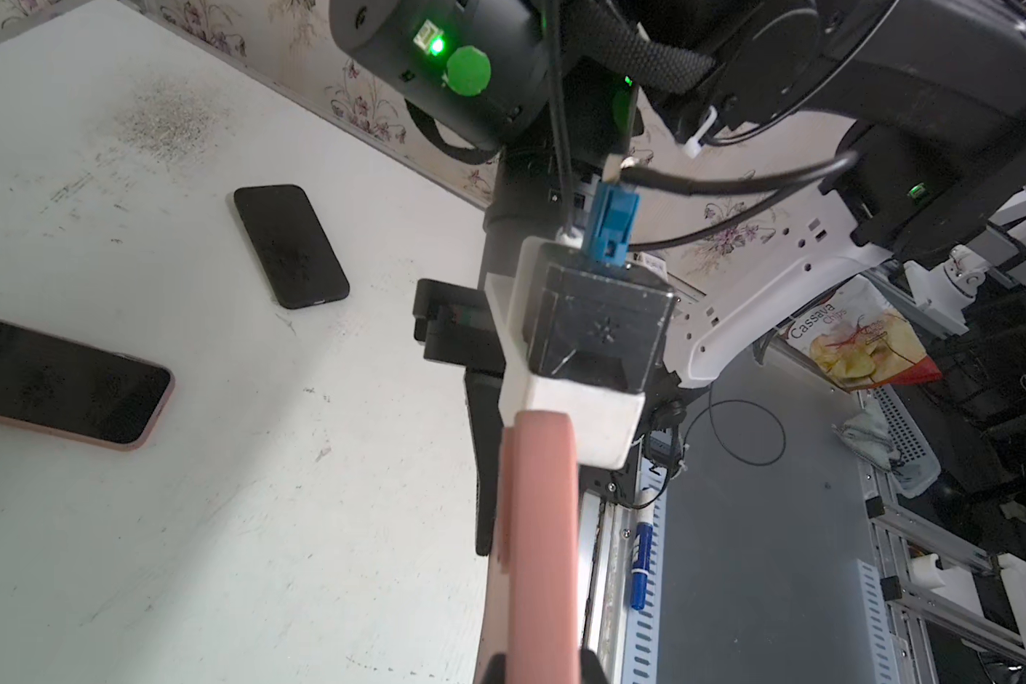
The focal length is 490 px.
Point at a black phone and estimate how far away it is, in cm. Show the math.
Position in the image: (295, 253)
Edges: (258, 257), (322, 230)
Size in the image = √((322 - 258)² + (257 - 230)²) = 69 px
Actual size ≈ 7.3 cm
Depth = focal length × actual size / size in the image = 490 × 7.3 / 69 = 51.8 cm
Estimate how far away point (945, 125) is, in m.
0.27
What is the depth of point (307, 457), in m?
0.45
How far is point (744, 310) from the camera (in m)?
0.45
